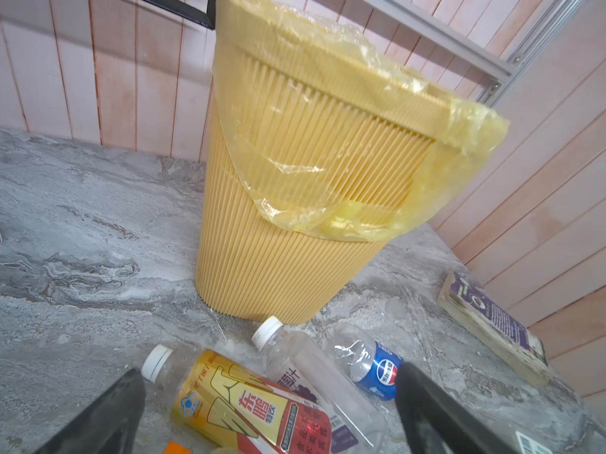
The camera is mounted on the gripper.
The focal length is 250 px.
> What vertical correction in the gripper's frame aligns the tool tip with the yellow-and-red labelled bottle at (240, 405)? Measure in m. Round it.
You'd move 0.14 metres down.
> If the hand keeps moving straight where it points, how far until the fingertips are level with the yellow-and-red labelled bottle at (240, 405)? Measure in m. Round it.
Looks like 0.08 metres.
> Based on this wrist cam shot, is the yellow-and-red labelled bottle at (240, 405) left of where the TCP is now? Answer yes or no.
yes
